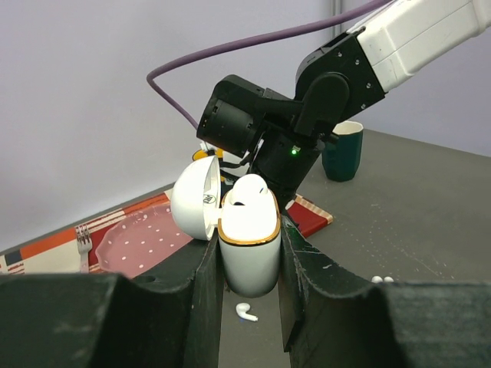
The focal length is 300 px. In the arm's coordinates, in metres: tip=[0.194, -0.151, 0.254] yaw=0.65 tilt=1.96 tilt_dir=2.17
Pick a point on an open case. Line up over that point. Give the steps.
Open case: at (249, 230)
Where the gripper would land: below the picture
Error right in the picture ≈ 0.003 m
Error up in the picture ≈ -0.041 m, ignoring height (the point only appears above the landing spot because of the viewpoint)
Picture right, in the arm's axes = (cos(yaw), sin(yaw)) = (cos(0.65), sin(0.65)) = (0.796, 0.605)
Picture up, in the arm's axes = (-sin(yaw), cos(yaw)) = (-0.605, 0.796)
Move = error right × picture right + error up × picture up = 0.003 × (0.796, 0.605) + (-0.041) × (-0.605, 0.796) = (0.027, -0.031) m
New position = tip + move = (0.194, -0.151) + (0.027, -0.031) = (0.221, -0.182) m
Distance to move = √(0.027² + (-0.031)²) = 0.041 m
Lined up before the move (within 0.02 m)? 0.041 ≥ 0.02, so no
